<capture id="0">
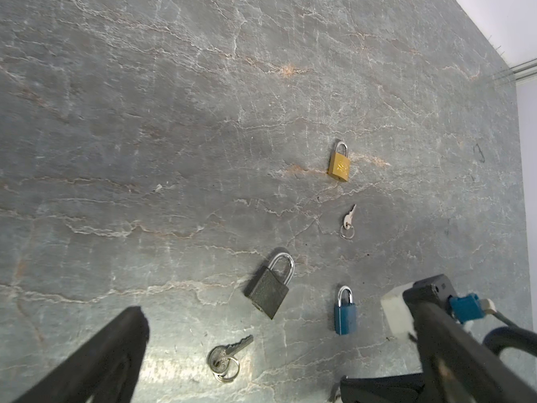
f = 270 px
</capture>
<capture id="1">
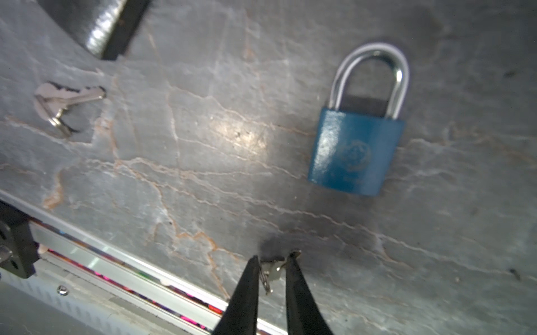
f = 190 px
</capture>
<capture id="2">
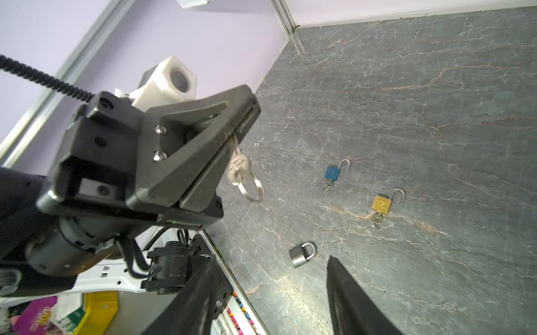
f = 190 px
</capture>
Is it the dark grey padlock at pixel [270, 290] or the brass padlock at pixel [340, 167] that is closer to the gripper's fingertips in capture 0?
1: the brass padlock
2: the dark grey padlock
2

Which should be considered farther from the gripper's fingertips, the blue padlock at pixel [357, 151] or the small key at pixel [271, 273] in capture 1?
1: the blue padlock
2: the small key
1

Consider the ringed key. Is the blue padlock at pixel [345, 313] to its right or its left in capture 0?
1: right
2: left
1

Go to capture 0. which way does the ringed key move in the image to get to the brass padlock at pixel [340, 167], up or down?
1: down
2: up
2

